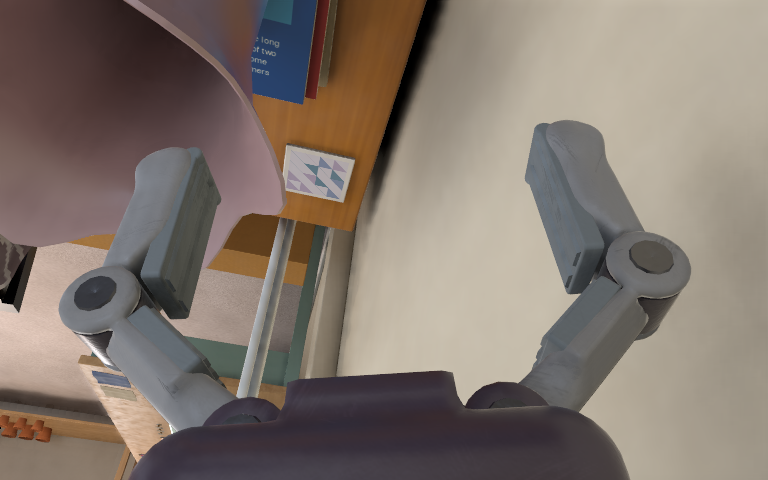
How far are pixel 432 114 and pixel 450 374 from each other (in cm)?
47.5

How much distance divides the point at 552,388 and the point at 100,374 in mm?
1824

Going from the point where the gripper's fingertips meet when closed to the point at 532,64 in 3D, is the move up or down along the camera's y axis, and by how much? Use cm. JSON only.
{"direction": "up", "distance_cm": 7.3}

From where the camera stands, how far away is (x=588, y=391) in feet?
0.260

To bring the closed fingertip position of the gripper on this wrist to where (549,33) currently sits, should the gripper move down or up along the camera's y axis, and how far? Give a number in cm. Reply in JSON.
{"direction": "up", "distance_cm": 8.3}

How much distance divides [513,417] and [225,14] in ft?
1.155

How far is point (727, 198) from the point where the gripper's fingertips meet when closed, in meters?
0.086

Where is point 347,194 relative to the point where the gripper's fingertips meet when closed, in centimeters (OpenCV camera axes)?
(-5.4, -5.3, 71.9)

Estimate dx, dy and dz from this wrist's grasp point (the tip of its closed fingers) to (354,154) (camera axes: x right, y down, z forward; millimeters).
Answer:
(-39, -105, 647)

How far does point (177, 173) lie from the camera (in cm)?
10.7

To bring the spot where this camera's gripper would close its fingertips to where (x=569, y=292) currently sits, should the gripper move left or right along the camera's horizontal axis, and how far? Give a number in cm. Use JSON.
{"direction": "right", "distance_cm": 3.8}

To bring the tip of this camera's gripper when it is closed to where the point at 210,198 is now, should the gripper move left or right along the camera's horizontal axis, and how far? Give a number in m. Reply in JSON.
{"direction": "left", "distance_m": 0.034}

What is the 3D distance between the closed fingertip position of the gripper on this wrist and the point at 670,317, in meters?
0.089

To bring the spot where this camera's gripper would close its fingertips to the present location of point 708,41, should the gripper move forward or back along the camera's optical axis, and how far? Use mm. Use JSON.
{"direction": "forward", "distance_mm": 27}

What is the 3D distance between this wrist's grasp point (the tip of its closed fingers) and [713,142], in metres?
0.089

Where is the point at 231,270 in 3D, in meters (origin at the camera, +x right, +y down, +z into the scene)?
(-0.354, 0.071, 1.239)

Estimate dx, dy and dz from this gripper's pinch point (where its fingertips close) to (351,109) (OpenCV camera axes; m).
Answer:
(-0.039, -0.153, 0.581)

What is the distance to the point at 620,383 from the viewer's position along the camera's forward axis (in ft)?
0.504

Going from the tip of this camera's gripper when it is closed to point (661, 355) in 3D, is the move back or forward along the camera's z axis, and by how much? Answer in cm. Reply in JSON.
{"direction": "forward", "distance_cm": 2.0}

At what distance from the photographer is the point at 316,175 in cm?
79.9
